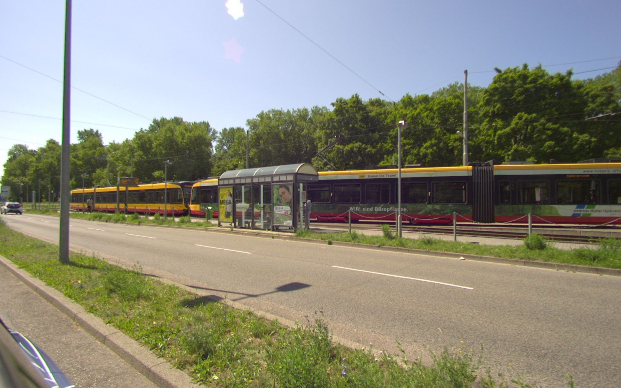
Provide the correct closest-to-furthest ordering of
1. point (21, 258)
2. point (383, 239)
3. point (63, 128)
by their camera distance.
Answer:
point (63, 128) → point (21, 258) → point (383, 239)

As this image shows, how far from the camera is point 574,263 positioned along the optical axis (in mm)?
7839

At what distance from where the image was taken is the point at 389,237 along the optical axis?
11.5 meters

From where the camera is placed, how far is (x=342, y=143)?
4541cm

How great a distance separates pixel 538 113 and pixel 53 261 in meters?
41.0

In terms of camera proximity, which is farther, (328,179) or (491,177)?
(328,179)

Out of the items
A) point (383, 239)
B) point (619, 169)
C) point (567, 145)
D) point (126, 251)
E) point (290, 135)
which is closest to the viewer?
point (126, 251)

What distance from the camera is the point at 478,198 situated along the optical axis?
18117mm

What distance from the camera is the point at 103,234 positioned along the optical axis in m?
15.5

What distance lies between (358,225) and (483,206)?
22.5ft

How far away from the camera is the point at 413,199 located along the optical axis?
19394 millimetres

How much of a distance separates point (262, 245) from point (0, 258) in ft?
22.9

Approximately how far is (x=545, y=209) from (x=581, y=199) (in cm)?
366

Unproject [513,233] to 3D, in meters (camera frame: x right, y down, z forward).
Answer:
(9.56, 1.81, 15.84)

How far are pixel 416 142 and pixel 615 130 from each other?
1877cm

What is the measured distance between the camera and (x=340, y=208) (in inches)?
835

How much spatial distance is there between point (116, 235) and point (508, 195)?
19.7m

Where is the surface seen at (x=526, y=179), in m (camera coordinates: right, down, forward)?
(11.28, -0.73, 17.59)

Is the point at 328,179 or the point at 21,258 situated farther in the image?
the point at 328,179

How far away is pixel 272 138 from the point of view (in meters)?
75.4

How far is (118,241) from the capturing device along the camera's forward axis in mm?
12722

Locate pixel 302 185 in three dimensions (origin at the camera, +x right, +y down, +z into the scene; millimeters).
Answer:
(-353, -357, 14638)

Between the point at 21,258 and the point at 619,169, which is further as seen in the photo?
the point at 619,169
